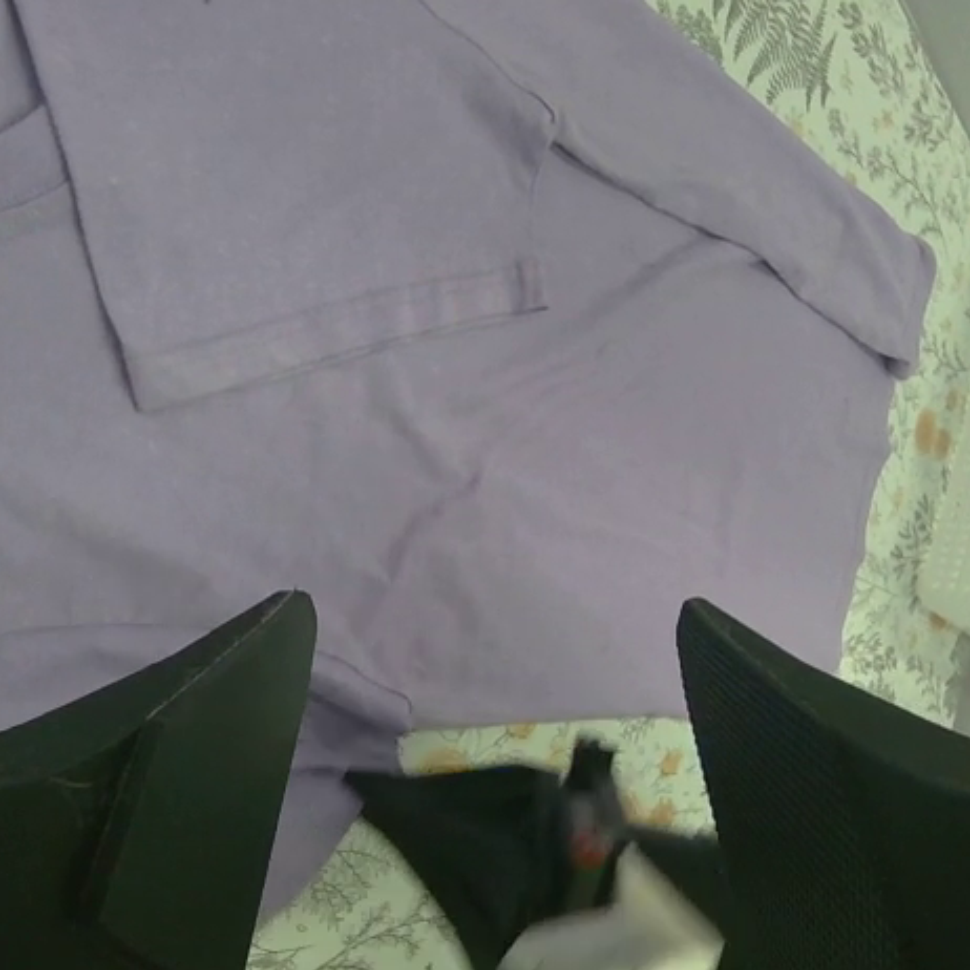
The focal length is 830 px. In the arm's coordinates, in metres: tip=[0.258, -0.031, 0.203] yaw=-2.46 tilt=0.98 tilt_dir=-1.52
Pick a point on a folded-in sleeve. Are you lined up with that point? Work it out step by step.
Folded-in sleeve: at (649, 114)
Where the gripper would land, going straight down: (143, 507)
Error right in the picture ≈ 0.261 m
Error up in the picture ≈ 0.186 m
Picture right, in the arm's axes = (cos(yaw), sin(yaw)) = (cos(-2.46), sin(-2.46)) = (-0.777, -0.630)
Picture up, in the arm's axes = (-sin(yaw), cos(yaw)) = (0.630, -0.777)
Move = error right × picture right + error up × picture up = 0.261 × (-0.777, -0.630) + 0.186 × (0.630, -0.777) = (-0.086, -0.309) m
Target = tip + move = (0.258, -0.031) + (-0.086, -0.309) = (0.172, -0.340) m
Distance to move = √((-0.086)² + (-0.309)²) = 0.321 m
Lined up (within 0.02 m)? 0.321 ≥ 0.02, so no
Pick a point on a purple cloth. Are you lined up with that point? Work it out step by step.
Purple cloth: at (257, 194)
Where the gripper would land, going straight down: (143, 507)
Error right in the picture ≈ 0.044 m
Error up in the picture ≈ 0.112 m
Picture right, in the arm's axes = (cos(yaw), sin(yaw)) = (cos(-2.46), sin(-2.46)) = (-0.777, -0.630)
Picture up, in the arm's axes = (-sin(yaw), cos(yaw)) = (0.630, -0.777)
Move = error right × picture right + error up × picture up = 0.044 × (-0.777, -0.630) + 0.112 × (0.630, -0.777) = (0.036, -0.115) m
Target = tip + move = (0.258, -0.031) + (0.036, -0.115) = (0.294, -0.146) m
Distance to move = √(0.036² + (-0.115)²) = 0.121 m
Lined up (within 0.02 m)? 0.121 ≥ 0.02, so no
